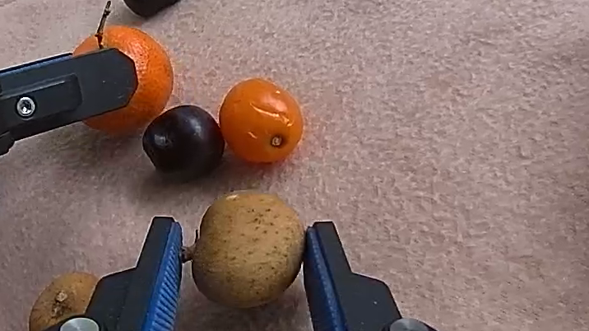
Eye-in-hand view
Question: Does the width of the small orange fruit at (x=258, y=116) exceed 12 mm?
Answer: Yes

Question: I want the one farther from the camera, the small orange fruit at (x=258, y=116) or the small brown round fruit at (x=249, y=239).
Answer: small orange fruit

